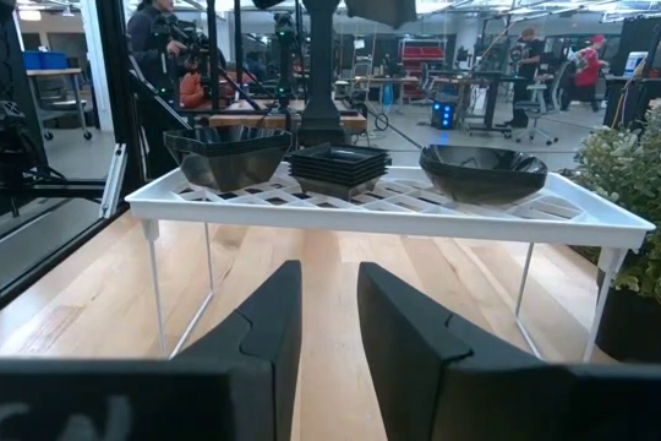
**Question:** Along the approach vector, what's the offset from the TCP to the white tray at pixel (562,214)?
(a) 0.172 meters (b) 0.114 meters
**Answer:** (a) 0.172 meters

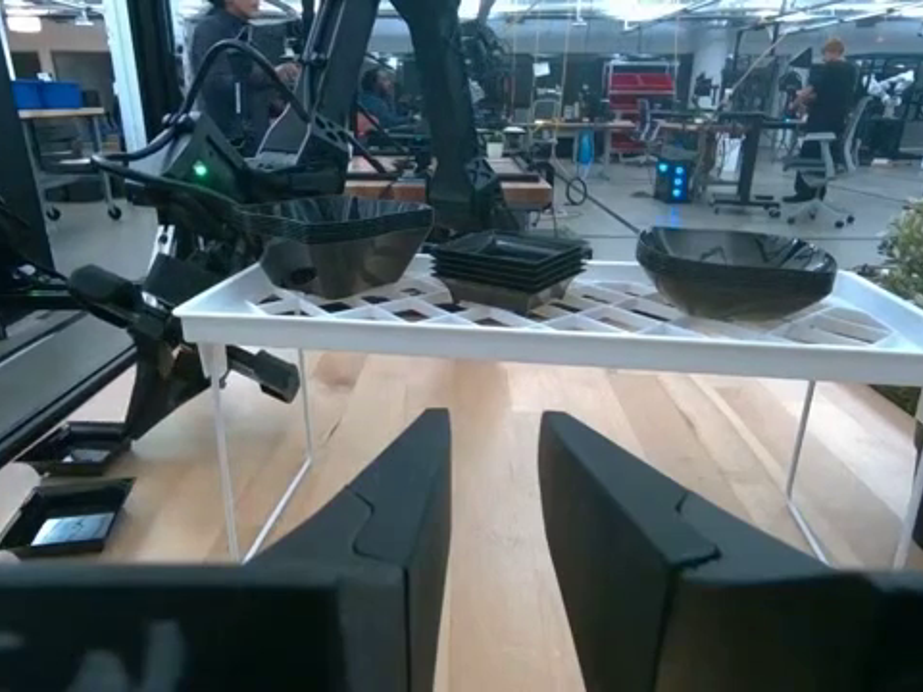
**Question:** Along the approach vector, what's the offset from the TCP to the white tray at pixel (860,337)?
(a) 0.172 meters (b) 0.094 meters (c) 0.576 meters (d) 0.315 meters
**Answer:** (a) 0.172 meters

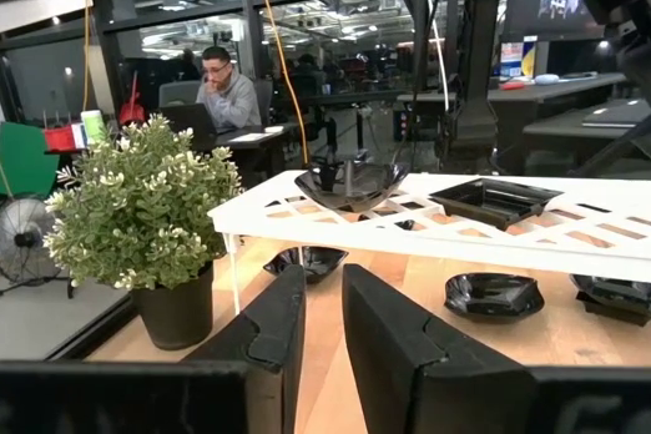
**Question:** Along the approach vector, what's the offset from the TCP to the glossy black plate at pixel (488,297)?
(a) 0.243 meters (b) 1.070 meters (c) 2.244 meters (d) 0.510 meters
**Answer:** (a) 0.243 meters

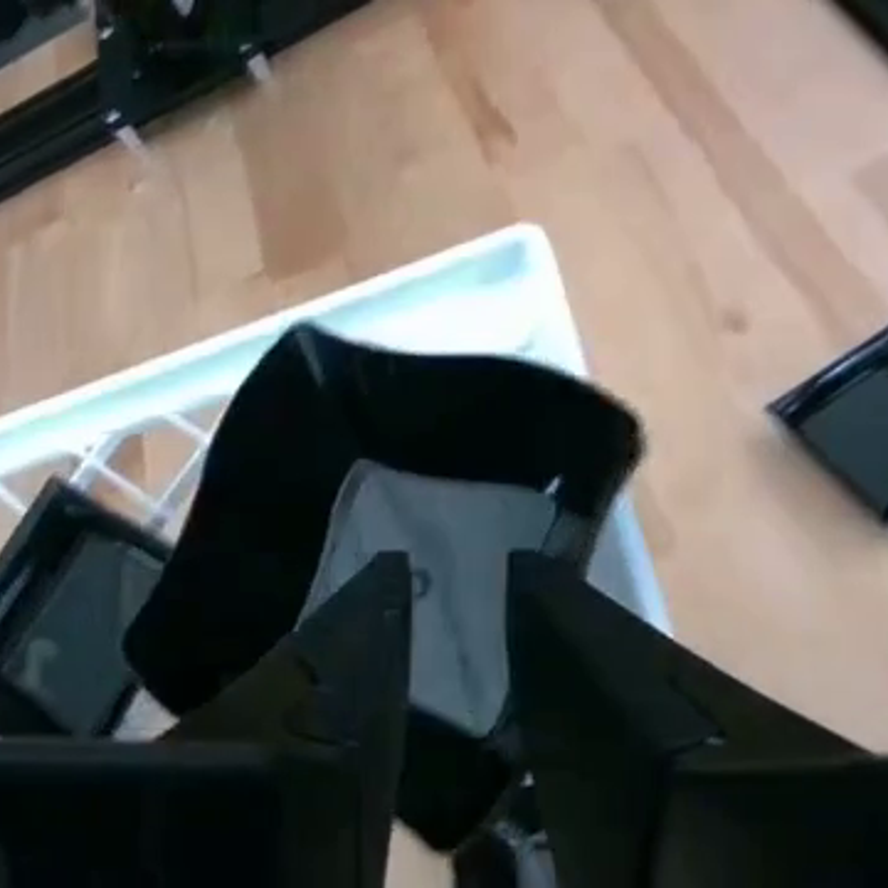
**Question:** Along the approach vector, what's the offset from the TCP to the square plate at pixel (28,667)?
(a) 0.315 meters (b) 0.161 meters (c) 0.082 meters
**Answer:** (c) 0.082 meters

